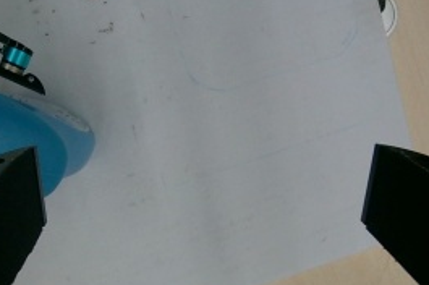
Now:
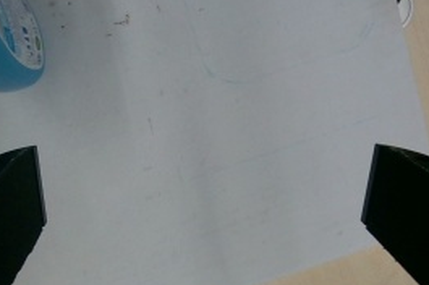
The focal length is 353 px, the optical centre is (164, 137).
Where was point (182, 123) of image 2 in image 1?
[166, 130]
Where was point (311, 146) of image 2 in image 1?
[295, 153]
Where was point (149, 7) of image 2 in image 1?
[134, 15]
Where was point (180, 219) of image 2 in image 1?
[164, 225]
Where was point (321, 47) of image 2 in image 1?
[305, 55]
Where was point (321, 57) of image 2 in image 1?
[305, 65]
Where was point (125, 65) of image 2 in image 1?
[109, 73]
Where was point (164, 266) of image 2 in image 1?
[148, 272]
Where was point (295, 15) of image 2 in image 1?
[279, 23]
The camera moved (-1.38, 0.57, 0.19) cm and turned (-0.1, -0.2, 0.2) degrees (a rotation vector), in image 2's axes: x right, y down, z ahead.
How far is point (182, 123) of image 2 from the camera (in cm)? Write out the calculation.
Match in image 1: (166, 130)
Lens distortion: small
With the camera's turn undone = (166, 130) rotated by (0.1, 0.2, -0.2) degrees = (167, 129)
Shift in x = 167 - 182 = -15 px
Pixels from centre = 167 - 164 = 3 px
Depth = (focal length * move right - pixels from centre * move ahead) / shift = (353 * (-1.38) - 3 * 0.19) / (-15) = (-487.14 - 0.57) / (-15) = -487.71 / (-15) = 32.5 cm
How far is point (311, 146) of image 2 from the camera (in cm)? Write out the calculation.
Match in image 1: (295, 153)
Lens distortion: small
With the camera's turn undone = (295, 153) rotated by (0.1, 0.2, -0.2) degrees = (296, 152)
Shift in x = 296 - 311 = -15 px
Pixels from centre = 296 - 164 = 132 px
Depth = (focal length * move right - pixels from centre * move ahead) / shift = (353 * (-1.38) - 132 * 0.19) / (-15) = (-487.14 - 25.08) / (-15) = -512.22 / (-15) = 34.1 cm
